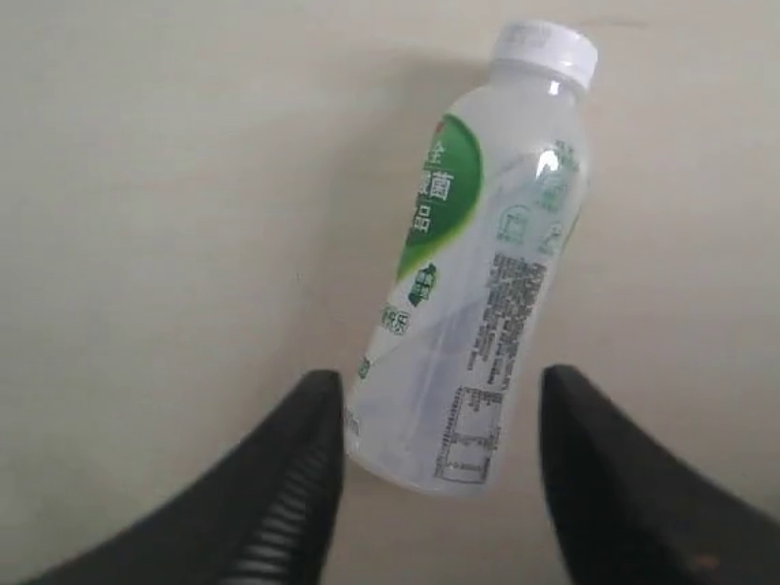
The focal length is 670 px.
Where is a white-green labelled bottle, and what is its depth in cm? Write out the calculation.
Pixel: (477, 270)
Opposite edges: (402, 486), (556, 25)
Apparent size = sqrt((556 - 402)^2 + (486 - 25)^2) = 486 px
True size: about 18.0 cm
Depth = focal length * true size / apparent size = 670 * 18.0 / 486 = 24.8 cm
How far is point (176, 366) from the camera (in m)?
0.321
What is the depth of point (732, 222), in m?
0.298
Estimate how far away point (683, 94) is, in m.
0.307
